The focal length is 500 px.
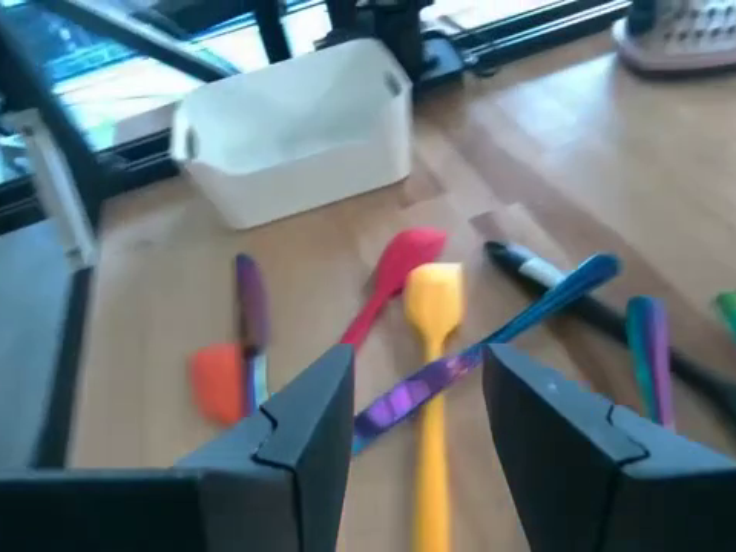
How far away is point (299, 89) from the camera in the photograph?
495 millimetres

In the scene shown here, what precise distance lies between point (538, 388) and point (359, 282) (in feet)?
0.972

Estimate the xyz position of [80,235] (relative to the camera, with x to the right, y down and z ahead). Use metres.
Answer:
(-0.264, -0.037, 0.457)

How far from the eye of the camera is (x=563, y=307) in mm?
314

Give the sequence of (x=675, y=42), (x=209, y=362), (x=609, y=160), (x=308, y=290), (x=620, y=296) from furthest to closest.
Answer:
(x=675, y=42) → (x=609, y=160) → (x=308, y=290) → (x=209, y=362) → (x=620, y=296)

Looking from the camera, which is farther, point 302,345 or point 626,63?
point 626,63

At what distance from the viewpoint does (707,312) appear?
11.71 inches

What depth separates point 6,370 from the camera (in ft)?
1.272

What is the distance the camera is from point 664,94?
45.9 cm

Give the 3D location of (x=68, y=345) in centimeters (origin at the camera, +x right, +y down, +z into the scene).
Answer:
(-23.5, 5.5, 39.0)

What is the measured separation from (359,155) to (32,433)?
0.315 meters

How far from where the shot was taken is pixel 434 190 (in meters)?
0.431

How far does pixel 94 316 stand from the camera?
0.408m

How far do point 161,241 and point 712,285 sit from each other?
0.439 m

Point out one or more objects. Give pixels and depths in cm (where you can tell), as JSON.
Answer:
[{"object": "purple-and-blue utensil", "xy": [476, 361]}, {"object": "yellow spatula", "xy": [433, 331], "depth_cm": 32.1}, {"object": "red spatula", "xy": [394, 264], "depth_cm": 37.0}]

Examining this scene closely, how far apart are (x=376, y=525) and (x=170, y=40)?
0.451 m

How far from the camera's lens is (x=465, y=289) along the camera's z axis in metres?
0.349

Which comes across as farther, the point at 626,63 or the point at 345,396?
the point at 626,63
